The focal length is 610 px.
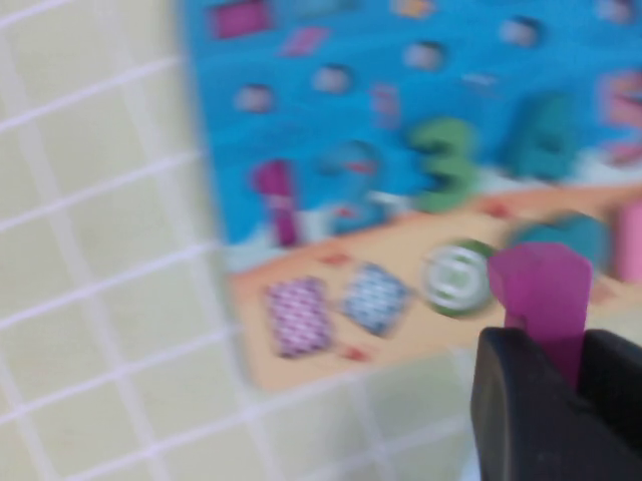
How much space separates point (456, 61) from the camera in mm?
247

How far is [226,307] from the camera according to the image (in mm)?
259

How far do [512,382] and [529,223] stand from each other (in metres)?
0.17

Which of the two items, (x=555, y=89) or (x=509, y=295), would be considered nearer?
(x=509, y=295)

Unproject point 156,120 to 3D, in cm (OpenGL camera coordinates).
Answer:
(-6.5, 5.3, -25.2)

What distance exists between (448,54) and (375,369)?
0.13 meters

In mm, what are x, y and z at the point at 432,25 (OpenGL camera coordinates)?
(47, 90, -245)

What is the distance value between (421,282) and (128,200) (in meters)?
0.13

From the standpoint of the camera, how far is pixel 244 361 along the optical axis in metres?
0.26

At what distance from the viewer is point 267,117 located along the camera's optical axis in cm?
24.8

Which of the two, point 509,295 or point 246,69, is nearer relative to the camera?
point 509,295

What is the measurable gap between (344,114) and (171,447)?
6.33 inches

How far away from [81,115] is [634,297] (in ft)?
0.79

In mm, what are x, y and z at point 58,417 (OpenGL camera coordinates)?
(-111, -73, -266)

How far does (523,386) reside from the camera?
0.09 meters

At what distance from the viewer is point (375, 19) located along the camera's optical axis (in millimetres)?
246

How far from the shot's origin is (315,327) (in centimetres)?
25.7

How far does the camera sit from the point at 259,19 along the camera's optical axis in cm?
24.6

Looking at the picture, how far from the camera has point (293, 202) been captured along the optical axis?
0.25m

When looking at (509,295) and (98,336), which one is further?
(98,336)

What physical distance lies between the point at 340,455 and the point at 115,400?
10.0 centimetres
